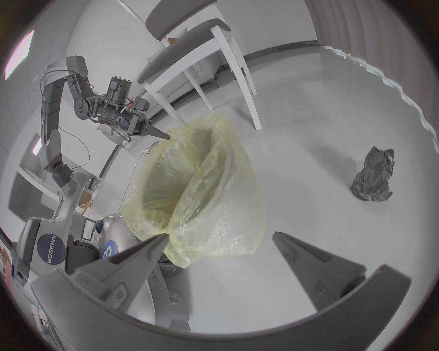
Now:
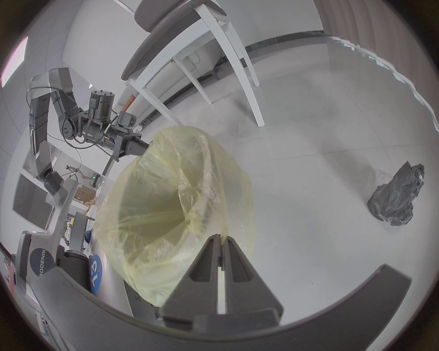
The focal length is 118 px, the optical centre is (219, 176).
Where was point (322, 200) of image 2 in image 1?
[311, 187]
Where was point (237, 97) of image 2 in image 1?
[236, 104]
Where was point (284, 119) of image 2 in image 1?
[278, 123]
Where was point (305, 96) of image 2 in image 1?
[296, 104]
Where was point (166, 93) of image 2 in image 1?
[170, 97]
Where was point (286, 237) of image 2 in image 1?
[283, 218]
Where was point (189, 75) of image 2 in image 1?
[193, 82]
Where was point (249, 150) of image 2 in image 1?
[249, 150]
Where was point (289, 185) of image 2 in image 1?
[283, 177]
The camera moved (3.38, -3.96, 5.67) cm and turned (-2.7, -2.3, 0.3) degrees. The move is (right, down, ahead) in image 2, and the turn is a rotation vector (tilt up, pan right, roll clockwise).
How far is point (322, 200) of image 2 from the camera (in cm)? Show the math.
Same point in image 1: (311, 187)
Lens distortion: too large to triangulate
Depth by eye ≈ 22.0 cm
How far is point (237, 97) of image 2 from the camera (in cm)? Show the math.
Same point in image 1: (236, 104)
Lens distortion: too large to triangulate
Depth by eye ≈ 61.4 cm
